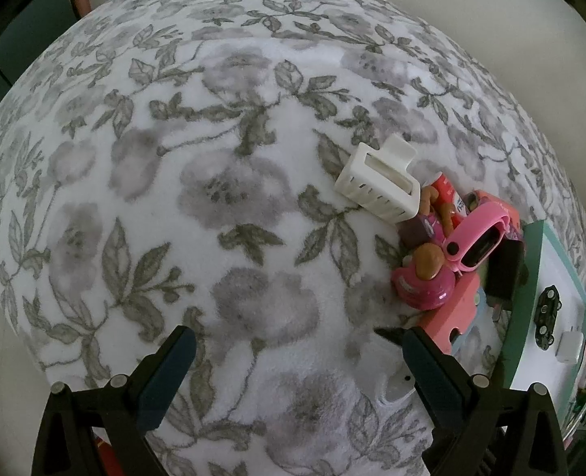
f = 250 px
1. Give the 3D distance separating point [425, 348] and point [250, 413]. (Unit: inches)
4.5
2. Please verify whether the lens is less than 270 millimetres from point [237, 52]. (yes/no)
yes
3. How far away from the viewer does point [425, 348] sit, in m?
0.082
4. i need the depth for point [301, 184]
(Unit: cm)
16.5
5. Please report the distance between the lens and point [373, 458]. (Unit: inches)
5.0
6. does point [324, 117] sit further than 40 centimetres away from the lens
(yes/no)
no
